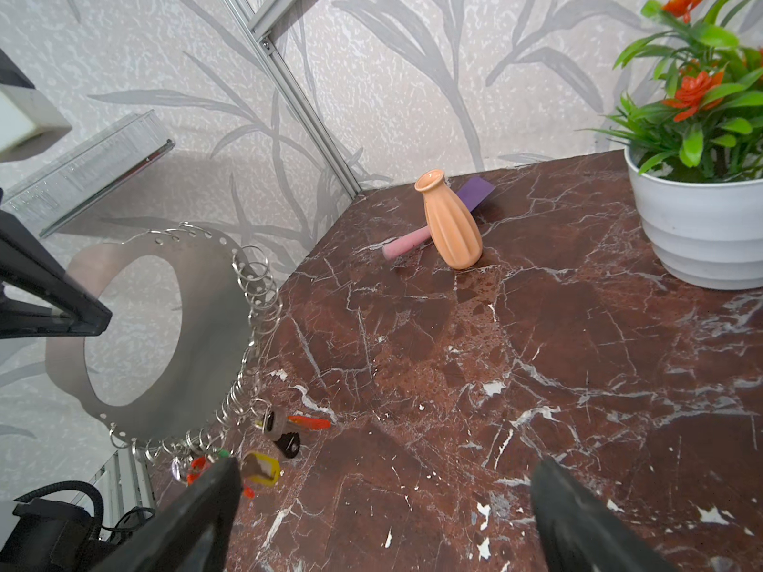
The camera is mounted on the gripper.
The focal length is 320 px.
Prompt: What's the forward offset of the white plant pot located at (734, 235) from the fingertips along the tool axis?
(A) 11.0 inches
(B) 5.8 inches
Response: B

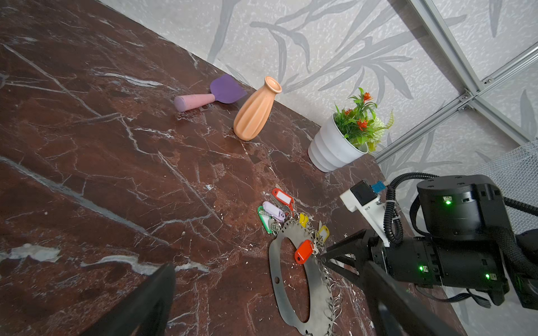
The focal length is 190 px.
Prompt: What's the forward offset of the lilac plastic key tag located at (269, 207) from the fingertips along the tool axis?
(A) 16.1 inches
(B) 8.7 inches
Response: B

